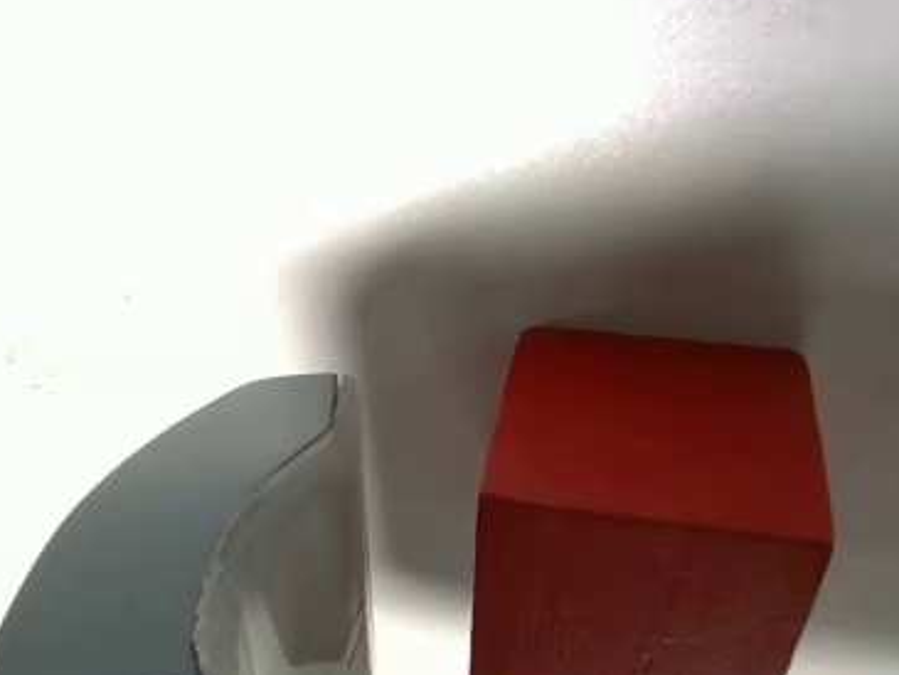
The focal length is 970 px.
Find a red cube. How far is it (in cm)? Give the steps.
Pixel: (656, 523)
Edge pixels: (481, 503), (829, 561)
Apparent size = sqrt((829 - 481)**2 + (561 - 503)**2) = 353 px
True size ~ 3.9 cm
Depth = focal length * true size / apparent size = 970 * 3.9 / 353 = 10.7 cm
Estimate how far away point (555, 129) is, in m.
0.123
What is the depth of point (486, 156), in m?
0.127
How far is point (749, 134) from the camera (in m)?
0.117
